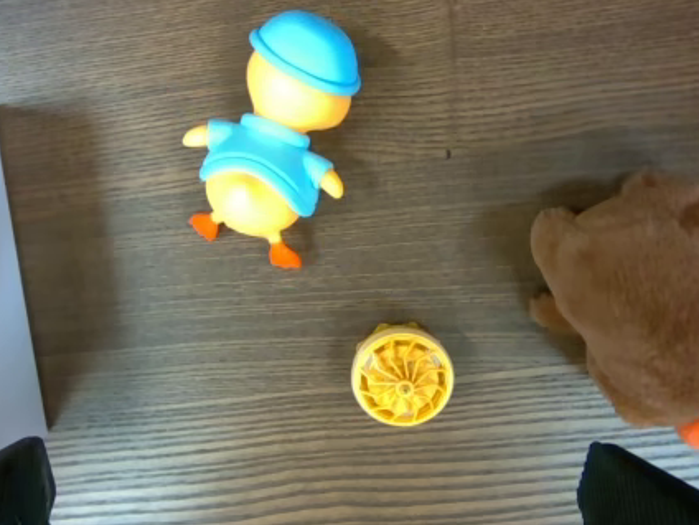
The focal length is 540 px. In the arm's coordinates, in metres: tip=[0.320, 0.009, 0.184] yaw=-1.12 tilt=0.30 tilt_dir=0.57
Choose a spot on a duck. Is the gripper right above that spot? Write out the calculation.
Duck: pixel (264, 174)
Going straight down, the gripper lands at: (335, 285)
Error right in the picture: about -0.031 m
Error up in the picture: about 0.057 m
Picture right, in the arm's axes = (cos(yaw), sin(yaw)) = (cos(-1.12), sin(-1.12)) = (0.436, -0.900)
Picture up, in the arm's axes = (-sin(yaw), cos(yaw)) = (0.900, 0.436)
Move = error right * picture right + error up * picture up = -0.031 * (0.436, -0.900) + 0.057 * (0.900, 0.436) = (0.038, 0.053) m
Goal = tip + move = (0.320, 0.009) + (0.038, 0.053) = (0.358, 0.062) m
Length of the move = sqrt(0.038^2 + 0.053^2) = 0.065 m
Lined up (within 0.02 m)? 0.065 >= 0.02, so no
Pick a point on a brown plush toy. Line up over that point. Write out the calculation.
Brown plush toy: pixel (660, 263)
Going straight down, the gripper lands at: (335, 285)
Error right in the picture: about 0.124 m
Error up in the picture: about 0.024 m
Picture right, in the arm's axes = (cos(yaw), sin(yaw)) = (cos(-1.12), sin(-1.12)) = (0.436, -0.900)
Picture up, in the arm's axes = (-sin(yaw), cos(yaw)) = (0.900, 0.436)
Move = error right * picture right + error up * picture up = 0.124 * (0.436, -0.900) + 0.024 * (0.900, 0.436) = (0.076, -0.101) m
Goal = tip + move = (0.320, 0.009) + (0.076, -0.101) = (0.396, -0.092) m
Length of the move = sqrt(0.076^2 + (-0.101)^2) = 0.126 m
Lined up before the move (within 0.02 m)? 0.126 >= 0.02, so no
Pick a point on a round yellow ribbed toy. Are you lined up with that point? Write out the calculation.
Round yellow ribbed toy: pixel (403, 367)
Going straight down, the gripper lands at: (335, 285)
Error right in the picture: about 0.035 m
Error up in the picture: about -0.036 m
Picture right, in the arm's axes = (cos(yaw), sin(yaw)) = (cos(-1.12), sin(-1.12)) = (0.436, -0.900)
Picture up, in the arm's axes = (-sin(yaw), cos(yaw)) = (0.900, 0.436)
Move = error right * picture right + error up * picture up = 0.035 * (0.436, -0.900) + (-0.036) * (0.900, 0.436) = (-0.017, -0.047) m
Goal = tip + move = (0.320, 0.009) + (-0.017, -0.047) = (0.303, -0.038) m
Length of the move = sqrt((-0.017)^2 + (-0.047)^2) = 0.050 m
Lined up (within 0.02 m)? 0.050 >= 0.02, so no
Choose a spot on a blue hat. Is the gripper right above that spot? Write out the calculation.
Blue hat: pixel (300, 42)
Going straight down, the gripper lands at: (335, 285)
Error right in the picture: about -0.015 m
Error up in the picture: about 0.114 m
Picture right, in the arm's axes = (cos(yaw), sin(yaw)) = (cos(-1.12), sin(-1.12)) = (0.436, -0.900)
Picture up, in the arm's axes = (-sin(yaw), cos(yaw)) = (0.900, 0.436)
Move = error right * picture right + error up * picture up = -0.015 * (0.436, -0.900) + 0.114 * (0.900, 0.436) = (0.096, 0.063) m
Goal = tip + move = (0.320, 0.009) + (0.096, 0.063) = (0.416, 0.072) m
Length of the move = sqrt(0.096^2 + 0.063^2) = 0.115 m
Lined up (within 0.02 m)? 0.115 >= 0.02, so no
